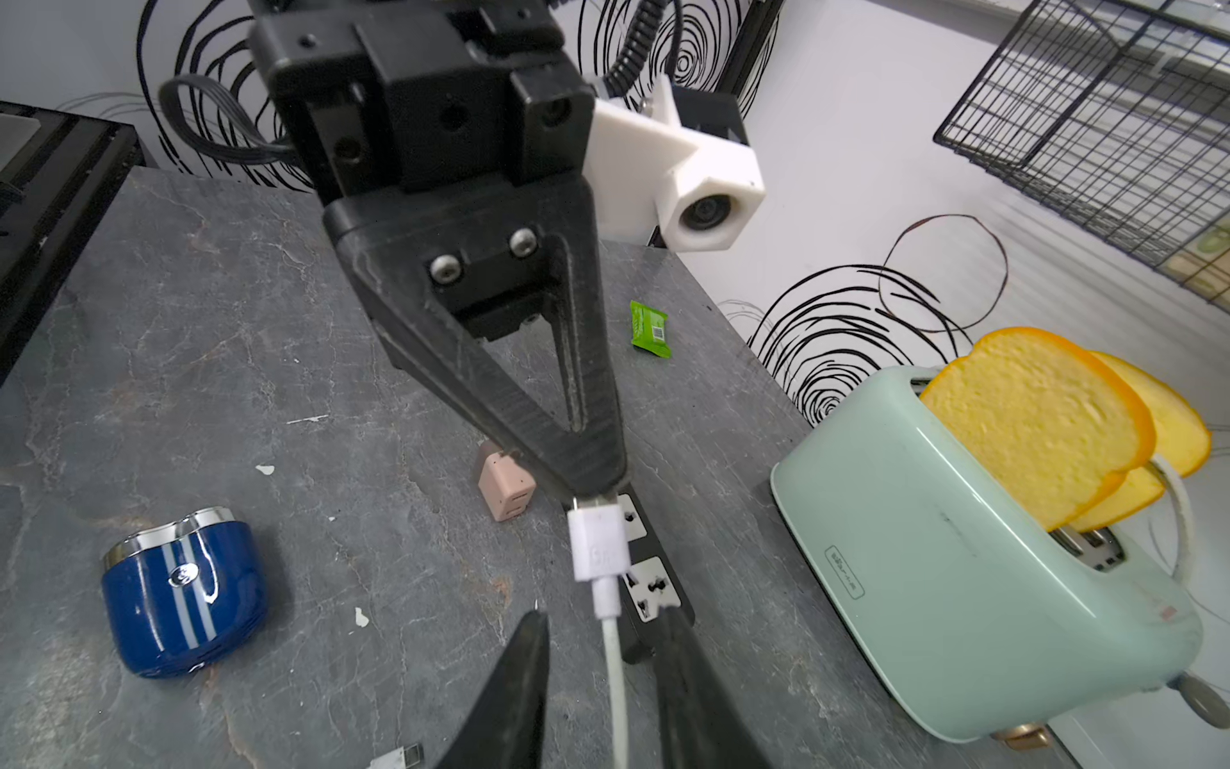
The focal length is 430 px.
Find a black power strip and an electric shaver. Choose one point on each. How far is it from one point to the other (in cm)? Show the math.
Black power strip: at (649, 578), depth ≈ 29.9 cm
Electric shaver: at (183, 593), depth ≈ 20.6 cm
Difference across the image ≈ 23.6 cm
Depth difference = 29.9 − 20.6 = 9.3 cm
Total distance = √(difference across the image² + depth difference²) = √(23.6² + 9.3²) = 25.4 cm
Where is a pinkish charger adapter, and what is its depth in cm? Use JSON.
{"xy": [503, 489], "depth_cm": 29.8}
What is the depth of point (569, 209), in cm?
11.8
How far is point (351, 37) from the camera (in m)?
0.085
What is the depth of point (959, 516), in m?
0.284
